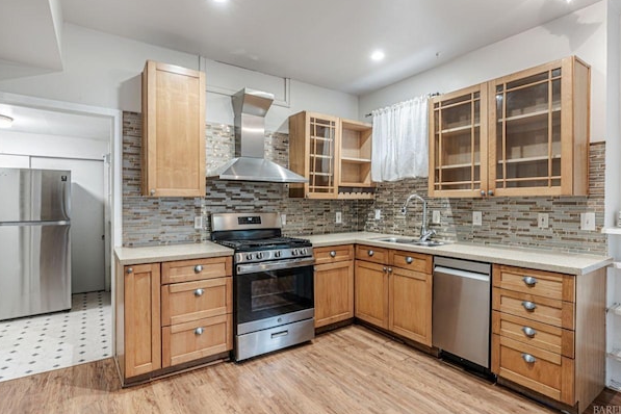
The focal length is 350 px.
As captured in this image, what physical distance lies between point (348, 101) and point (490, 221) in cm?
219

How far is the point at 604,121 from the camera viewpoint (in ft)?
7.76

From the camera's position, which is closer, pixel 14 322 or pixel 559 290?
pixel 559 290

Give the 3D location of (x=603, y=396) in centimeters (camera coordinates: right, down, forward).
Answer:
(192, 124, 231)

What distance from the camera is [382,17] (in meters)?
2.50

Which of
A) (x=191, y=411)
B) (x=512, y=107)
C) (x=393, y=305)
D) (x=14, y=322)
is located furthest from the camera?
(x=14, y=322)

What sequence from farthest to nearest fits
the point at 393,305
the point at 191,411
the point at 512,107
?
the point at 393,305 → the point at 512,107 → the point at 191,411

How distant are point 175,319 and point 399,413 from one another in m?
1.62

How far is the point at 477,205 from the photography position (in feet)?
10.2

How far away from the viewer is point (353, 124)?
390 centimetres

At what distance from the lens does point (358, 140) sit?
4.18m

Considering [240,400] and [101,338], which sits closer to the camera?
[240,400]

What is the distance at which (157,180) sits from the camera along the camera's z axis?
8.75 feet

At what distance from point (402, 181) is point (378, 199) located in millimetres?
415

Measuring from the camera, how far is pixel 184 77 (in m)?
2.76

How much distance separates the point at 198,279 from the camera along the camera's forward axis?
2.55 meters

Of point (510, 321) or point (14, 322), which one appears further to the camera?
point (14, 322)

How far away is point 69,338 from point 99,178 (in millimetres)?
2703

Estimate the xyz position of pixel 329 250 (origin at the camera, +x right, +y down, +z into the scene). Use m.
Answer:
(0.18, 0.41, 3.31)

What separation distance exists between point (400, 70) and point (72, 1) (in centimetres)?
278

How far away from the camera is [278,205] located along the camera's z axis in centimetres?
369

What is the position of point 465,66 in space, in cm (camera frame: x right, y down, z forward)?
(140, -128, 317)

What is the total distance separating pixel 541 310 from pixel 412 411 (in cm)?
101
